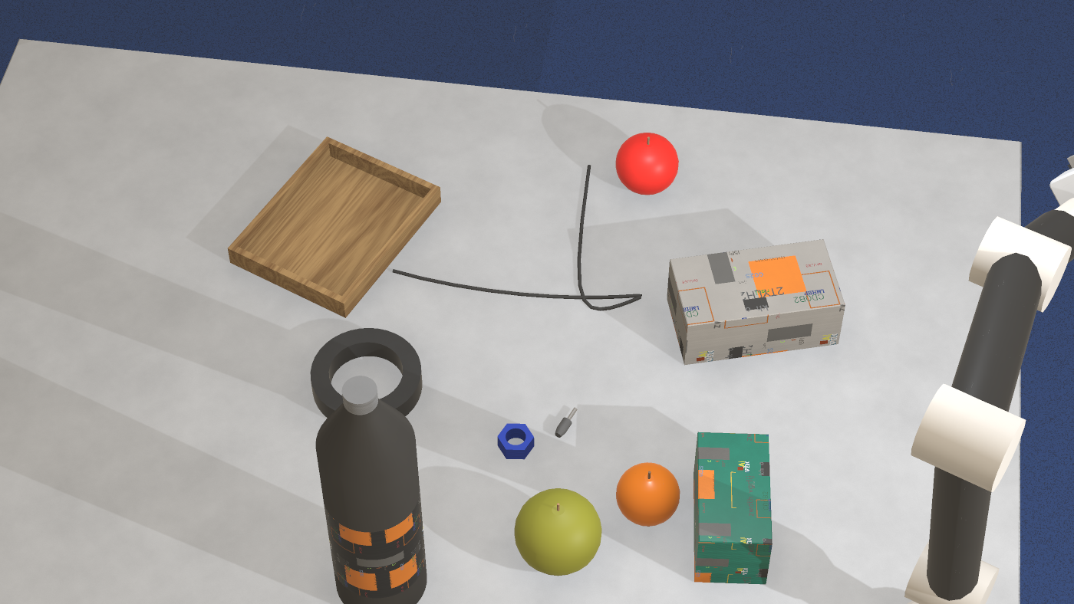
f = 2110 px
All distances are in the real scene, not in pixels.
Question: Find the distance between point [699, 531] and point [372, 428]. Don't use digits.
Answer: Thirty-six centimetres

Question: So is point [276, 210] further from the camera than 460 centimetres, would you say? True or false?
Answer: False

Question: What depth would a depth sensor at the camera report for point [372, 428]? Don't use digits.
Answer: One hundred eighty-one centimetres

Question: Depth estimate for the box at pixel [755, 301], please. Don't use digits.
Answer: Two hundred seventeen centimetres

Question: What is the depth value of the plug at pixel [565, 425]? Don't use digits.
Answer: Two hundred fourteen centimetres

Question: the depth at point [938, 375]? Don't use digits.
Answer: Two hundred nineteen centimetres

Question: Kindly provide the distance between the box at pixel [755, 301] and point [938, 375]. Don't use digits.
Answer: Twenty-one centimetres

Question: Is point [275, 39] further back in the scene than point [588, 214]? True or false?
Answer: True

